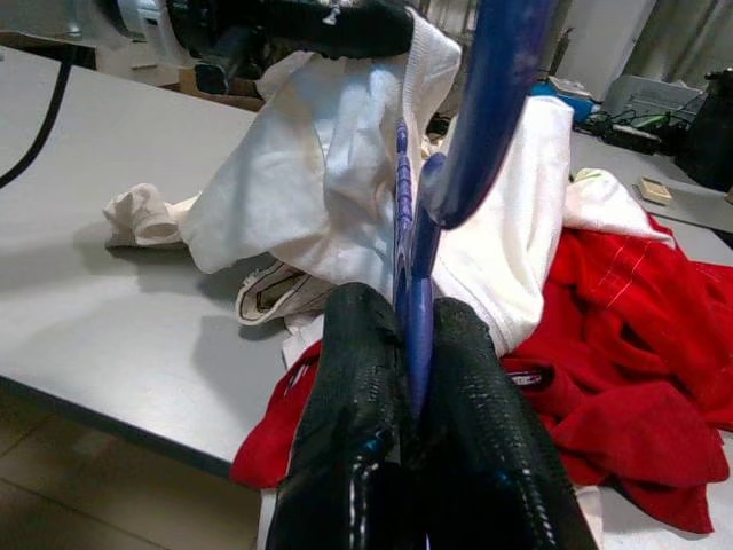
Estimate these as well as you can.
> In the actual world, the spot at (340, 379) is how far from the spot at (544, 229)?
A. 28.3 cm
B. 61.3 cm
A. 28.3 cm
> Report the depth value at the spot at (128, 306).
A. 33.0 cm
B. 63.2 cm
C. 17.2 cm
A. 33.0 cm
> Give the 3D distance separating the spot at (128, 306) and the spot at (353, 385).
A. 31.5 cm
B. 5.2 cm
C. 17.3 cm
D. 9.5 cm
A. 31.5 cm
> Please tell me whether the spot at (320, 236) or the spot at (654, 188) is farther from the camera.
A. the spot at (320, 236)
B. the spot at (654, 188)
B. the spot at (654, 188)
